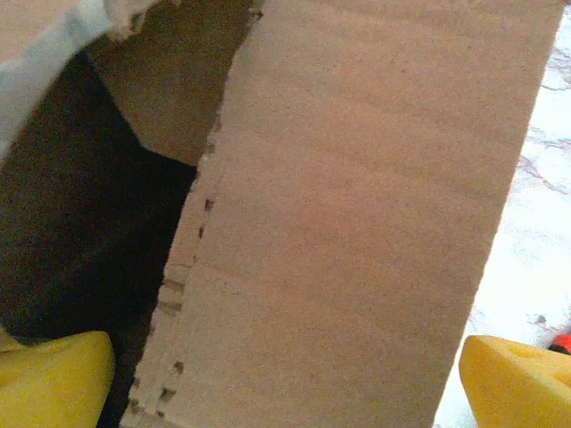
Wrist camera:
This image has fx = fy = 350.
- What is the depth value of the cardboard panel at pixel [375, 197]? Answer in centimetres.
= 8.2
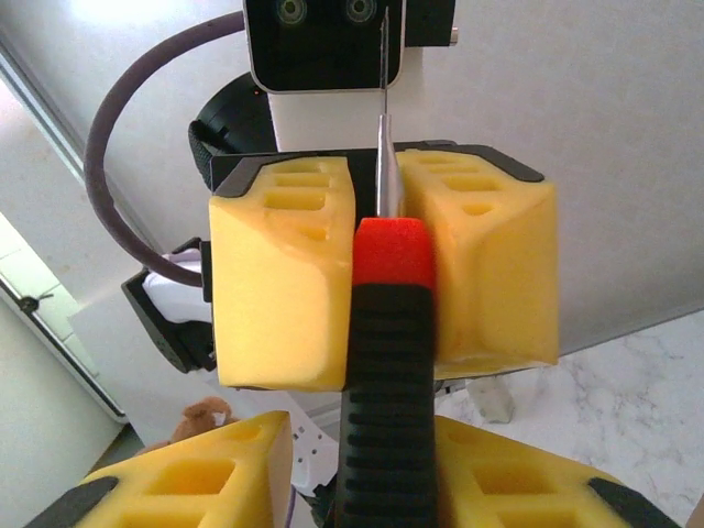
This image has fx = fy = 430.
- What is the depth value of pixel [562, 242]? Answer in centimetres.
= 68.8
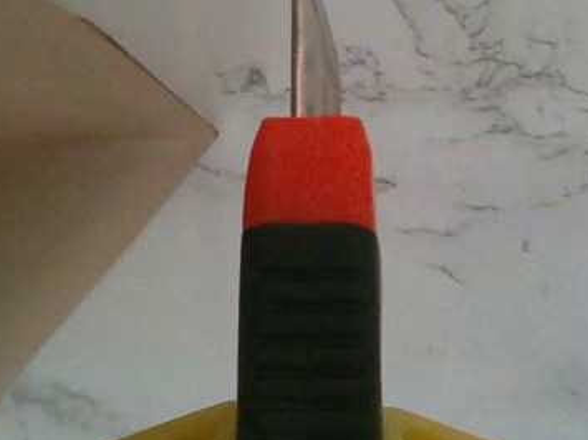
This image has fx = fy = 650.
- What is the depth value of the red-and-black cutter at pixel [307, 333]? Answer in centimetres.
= 6.9
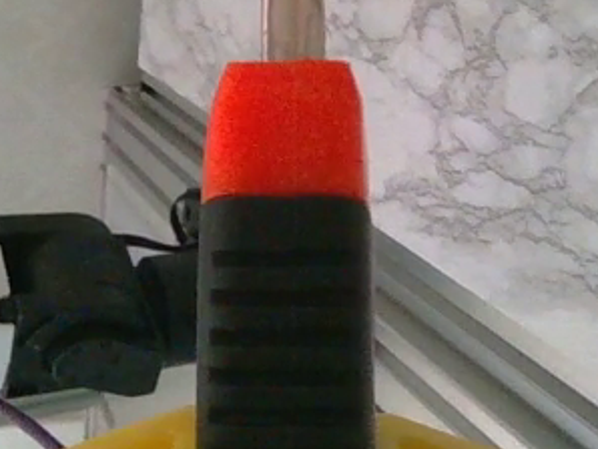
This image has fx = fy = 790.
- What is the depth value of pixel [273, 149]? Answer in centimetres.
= 6.7
